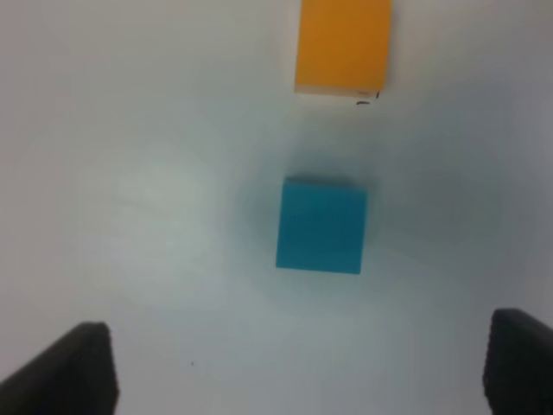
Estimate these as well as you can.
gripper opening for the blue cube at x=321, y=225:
4.0 cm
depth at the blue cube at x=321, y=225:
24.0 cm
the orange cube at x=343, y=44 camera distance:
22.8 cm
